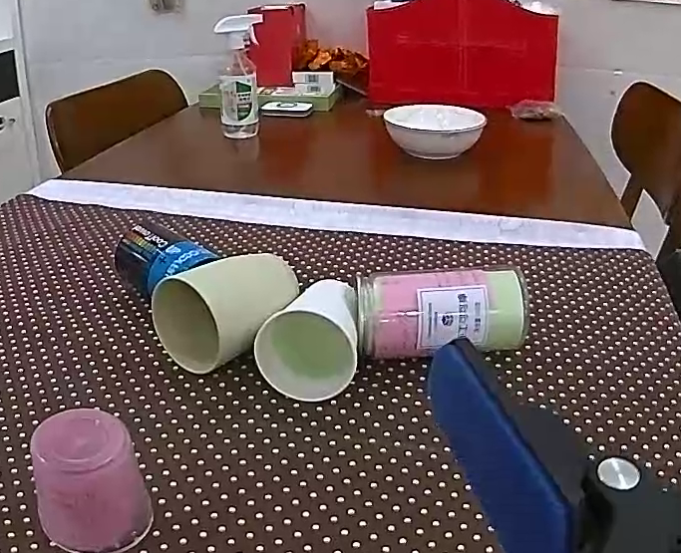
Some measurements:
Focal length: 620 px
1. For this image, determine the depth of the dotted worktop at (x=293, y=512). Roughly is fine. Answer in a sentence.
The estimated depth of the dotted worktop at (x=293, y=512) from the camera is 358 mm.
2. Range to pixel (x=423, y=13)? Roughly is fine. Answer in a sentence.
Pixel (x=423, y=13) appears at a camera distance of 1205 mm.
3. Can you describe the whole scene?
A pinkish cup stands upside down on the near part of a table, while two pale cups, a dark and blue cylinder and a clear jar with pink and green contents lie on their sides behind it. Further back are a white bowl, a spray bottle and some red items, with brown chairs on either side. A blue and black gripper part is visible at the lower right.
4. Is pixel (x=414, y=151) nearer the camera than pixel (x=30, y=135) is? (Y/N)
Y
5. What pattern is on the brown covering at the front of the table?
Small, light-coloured dots
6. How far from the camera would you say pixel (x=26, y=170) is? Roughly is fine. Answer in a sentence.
The depth of pixel (x=26, y=170) is 1759 mm.
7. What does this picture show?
It shows several cups and cylindrical containers lying or standing on a covered table, with part of a gripper reaching in at the lower right.
